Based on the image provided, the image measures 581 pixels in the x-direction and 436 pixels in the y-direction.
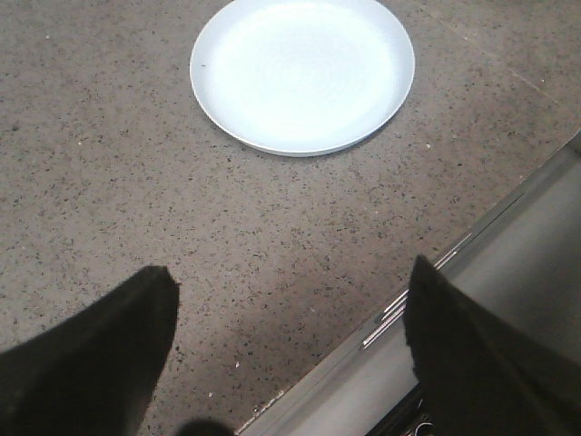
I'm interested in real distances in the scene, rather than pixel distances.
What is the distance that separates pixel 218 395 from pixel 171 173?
16.4 centimetres

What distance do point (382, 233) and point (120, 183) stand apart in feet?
0.659

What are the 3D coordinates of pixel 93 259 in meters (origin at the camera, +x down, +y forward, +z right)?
(0.043, 0.315, -0.139)

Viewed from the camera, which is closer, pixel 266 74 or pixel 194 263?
pixel 194 263

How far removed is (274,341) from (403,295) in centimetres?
9.1

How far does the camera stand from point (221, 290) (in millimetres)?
302

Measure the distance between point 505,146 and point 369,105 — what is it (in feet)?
0.354

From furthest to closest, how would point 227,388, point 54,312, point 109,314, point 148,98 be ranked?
point 148,98 → point 54,312 → point 227,388 → point 109,314

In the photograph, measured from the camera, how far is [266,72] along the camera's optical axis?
1.253ft

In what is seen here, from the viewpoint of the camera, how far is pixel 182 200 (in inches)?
13.13

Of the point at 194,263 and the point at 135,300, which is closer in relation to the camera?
the point at 135,300

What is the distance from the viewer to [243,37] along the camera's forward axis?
1.310 feet

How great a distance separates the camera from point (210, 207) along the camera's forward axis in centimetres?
33.0

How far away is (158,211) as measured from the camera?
33.0 cm

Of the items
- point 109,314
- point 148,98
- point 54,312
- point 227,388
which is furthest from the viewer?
point 148,98

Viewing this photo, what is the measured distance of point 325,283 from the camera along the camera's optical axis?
301mm

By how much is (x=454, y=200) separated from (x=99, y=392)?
29.1 centimetres

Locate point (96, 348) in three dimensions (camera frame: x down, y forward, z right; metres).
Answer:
(0.027, 0.079, -0.034)

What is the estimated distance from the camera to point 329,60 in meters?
0.387

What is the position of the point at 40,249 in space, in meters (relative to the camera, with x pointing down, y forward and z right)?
(0.037, 0.320, -0.179)

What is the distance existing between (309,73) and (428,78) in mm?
101

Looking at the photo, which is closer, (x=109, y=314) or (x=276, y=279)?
(x=109, y=314)

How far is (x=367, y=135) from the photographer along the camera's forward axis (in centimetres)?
33.5
